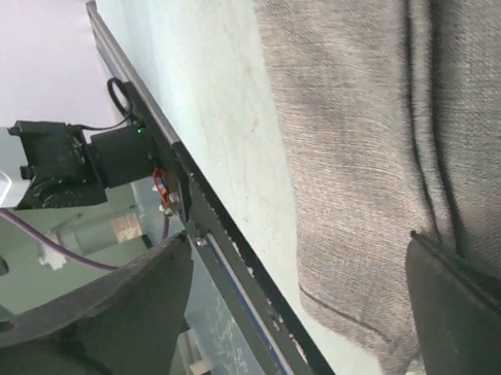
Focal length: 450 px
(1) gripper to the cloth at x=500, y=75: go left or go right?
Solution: right
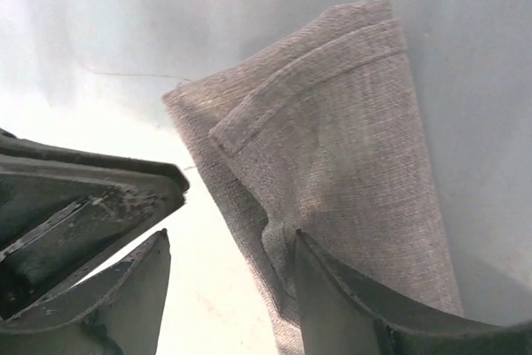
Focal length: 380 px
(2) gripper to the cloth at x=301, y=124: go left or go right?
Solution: right
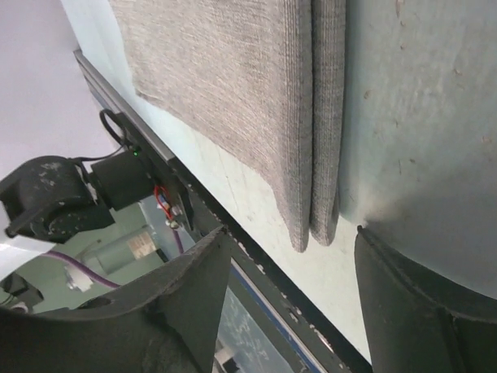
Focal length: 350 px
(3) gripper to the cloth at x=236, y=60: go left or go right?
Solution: left
